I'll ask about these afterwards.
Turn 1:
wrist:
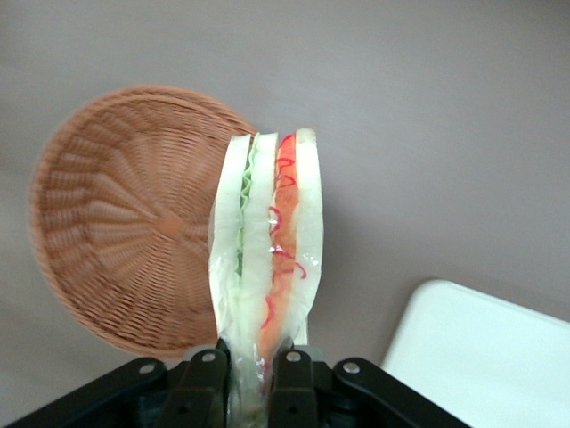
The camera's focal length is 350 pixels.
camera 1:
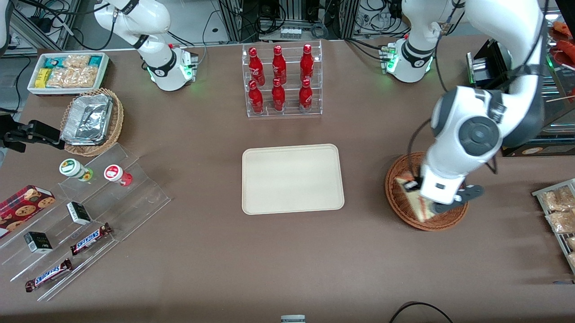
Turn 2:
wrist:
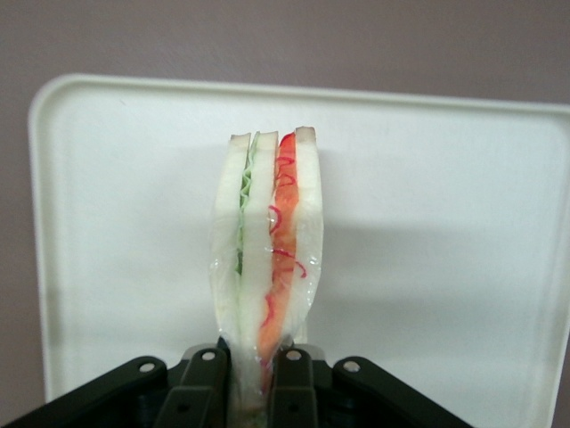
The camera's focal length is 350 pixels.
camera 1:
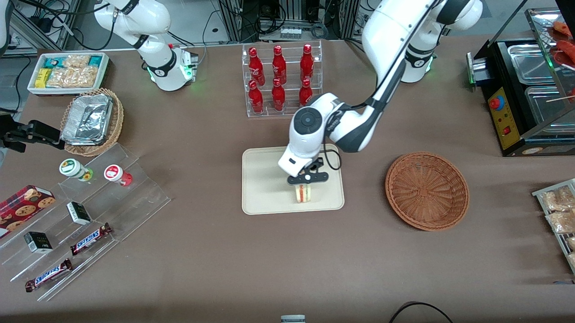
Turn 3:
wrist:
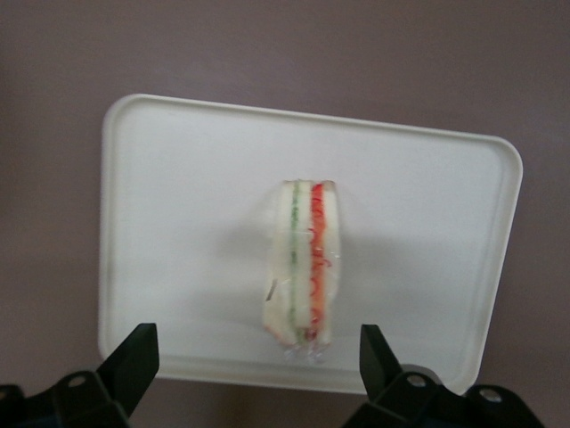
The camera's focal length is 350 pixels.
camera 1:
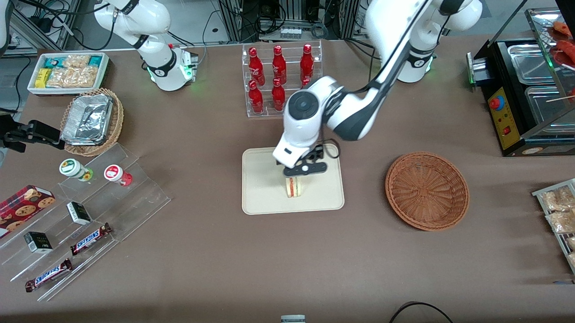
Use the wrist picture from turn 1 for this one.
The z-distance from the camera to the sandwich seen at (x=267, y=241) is fifteen centimetres.
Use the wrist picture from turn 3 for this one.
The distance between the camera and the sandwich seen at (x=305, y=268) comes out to twenty-six centimetres.
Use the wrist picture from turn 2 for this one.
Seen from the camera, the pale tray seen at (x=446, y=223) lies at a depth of twenty-four centimetres.
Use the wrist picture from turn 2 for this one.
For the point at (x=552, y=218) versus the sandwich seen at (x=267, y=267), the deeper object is the point at (x=552, y=218).
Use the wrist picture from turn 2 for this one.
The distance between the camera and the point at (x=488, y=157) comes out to twenty-four centimetres.
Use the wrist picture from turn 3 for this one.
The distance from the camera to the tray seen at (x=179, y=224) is thirty-two centimetres.
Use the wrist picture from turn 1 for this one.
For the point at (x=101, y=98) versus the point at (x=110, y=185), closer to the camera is the point at (x=101, y=98).
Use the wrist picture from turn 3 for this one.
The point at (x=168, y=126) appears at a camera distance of thirty-one centimetres.
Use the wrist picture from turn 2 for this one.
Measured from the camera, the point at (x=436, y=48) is twenty-three centimetres away.
